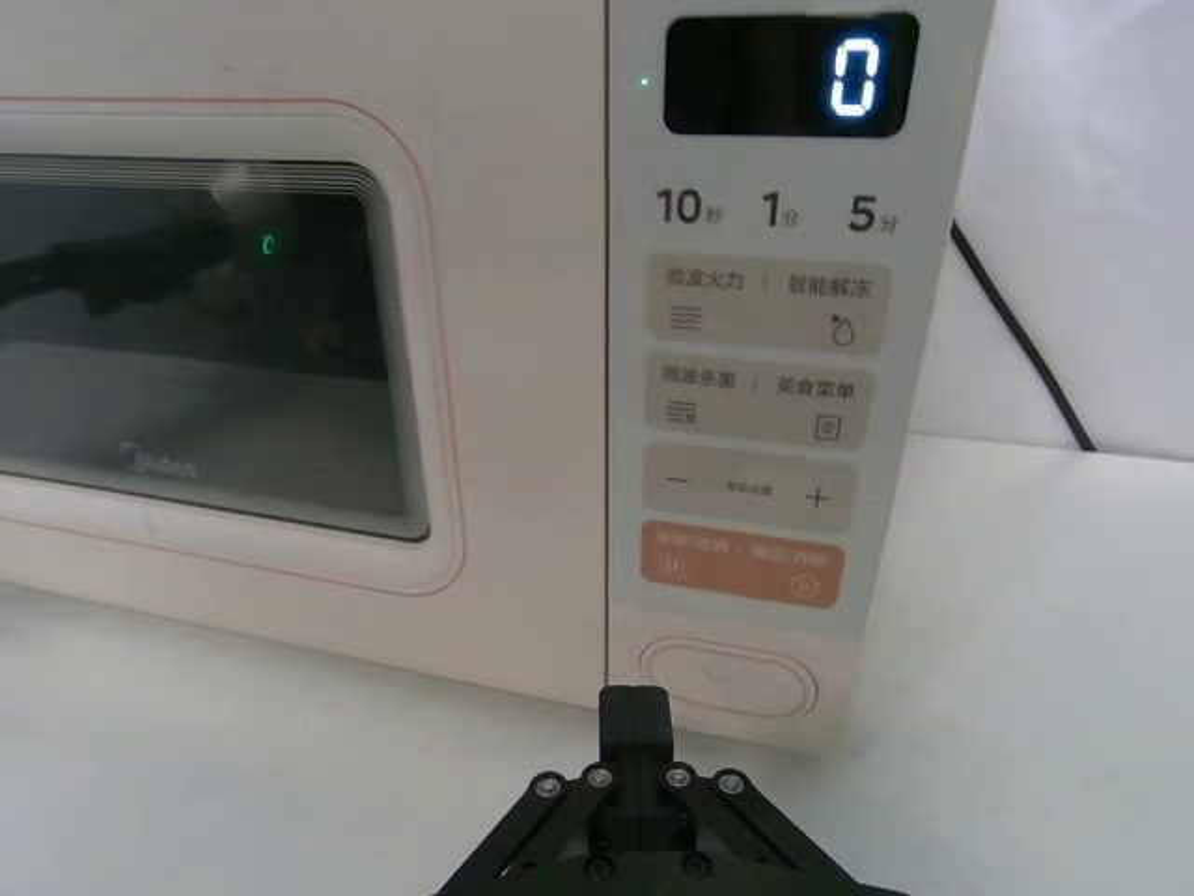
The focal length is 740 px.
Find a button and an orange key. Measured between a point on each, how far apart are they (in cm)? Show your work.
Button: at (728, 678), depth ~ 23.6 cm
Orange key: at (741, 562), depth ~ 21.4 cm
Gap in the image plane ~ 4.1 cm
Depth gap = 23.6 - 21.4 = 2.2 cm
Total distance = sqrt(gap in the image plane**2 + depth gap**2) = sqrt(4.1**2 + 2.2**2) = 4.7 cm
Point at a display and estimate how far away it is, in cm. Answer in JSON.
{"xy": [791, 77], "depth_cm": 15.5}
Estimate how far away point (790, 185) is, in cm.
16.5
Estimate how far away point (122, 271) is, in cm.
23.1
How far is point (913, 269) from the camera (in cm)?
16.6
